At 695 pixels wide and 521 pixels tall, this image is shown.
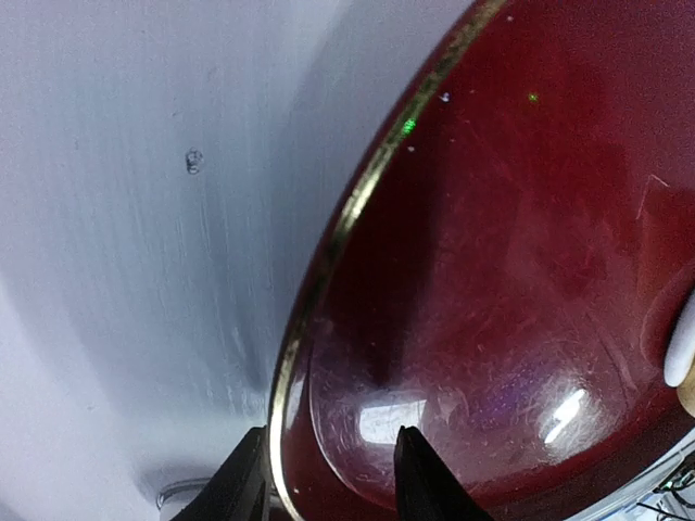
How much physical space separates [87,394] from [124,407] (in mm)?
13

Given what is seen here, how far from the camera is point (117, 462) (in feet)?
0.36

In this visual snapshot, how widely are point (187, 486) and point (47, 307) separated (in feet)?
0.30

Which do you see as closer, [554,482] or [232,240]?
[232,240]

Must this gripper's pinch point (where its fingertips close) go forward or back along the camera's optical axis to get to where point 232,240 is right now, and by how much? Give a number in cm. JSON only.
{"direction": "back", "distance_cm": 1.9}

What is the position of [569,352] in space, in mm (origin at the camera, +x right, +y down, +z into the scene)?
(80, 34, 108)

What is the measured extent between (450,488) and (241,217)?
0.230 feet

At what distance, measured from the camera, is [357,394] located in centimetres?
9.7

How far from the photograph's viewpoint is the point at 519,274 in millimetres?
88

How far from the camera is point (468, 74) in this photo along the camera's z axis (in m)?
0.07

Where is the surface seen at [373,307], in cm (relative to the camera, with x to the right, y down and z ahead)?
(0.8, 1.3, 8.6)

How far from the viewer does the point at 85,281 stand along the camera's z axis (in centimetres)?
7.4

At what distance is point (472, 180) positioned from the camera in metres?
0.07

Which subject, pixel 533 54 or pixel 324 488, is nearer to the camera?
pixel 533 54

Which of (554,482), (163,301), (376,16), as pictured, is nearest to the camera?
(376,16)

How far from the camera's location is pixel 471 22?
6.0 centimetres

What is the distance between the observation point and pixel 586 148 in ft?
0.25

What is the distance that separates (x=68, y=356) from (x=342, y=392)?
0.08 m

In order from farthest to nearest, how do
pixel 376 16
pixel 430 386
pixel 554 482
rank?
pixel 554 482
pixel 430 386
pixel 376 16

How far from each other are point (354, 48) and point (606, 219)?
0.08 metres

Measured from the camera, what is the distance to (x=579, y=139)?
74mm

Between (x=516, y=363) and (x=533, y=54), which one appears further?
(x=516, y=363)

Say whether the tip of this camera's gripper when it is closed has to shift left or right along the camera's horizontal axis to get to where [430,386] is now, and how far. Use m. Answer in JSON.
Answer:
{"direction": "right", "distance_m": 0.026}

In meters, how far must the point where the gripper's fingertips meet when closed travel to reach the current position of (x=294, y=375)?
0.03

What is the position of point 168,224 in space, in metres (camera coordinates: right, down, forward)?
(-0.035, -0.006, 0.071)

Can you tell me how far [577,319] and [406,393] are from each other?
0.198 feet

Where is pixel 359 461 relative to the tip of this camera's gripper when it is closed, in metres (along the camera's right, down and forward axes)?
(0.007, 0.019, 0.018)
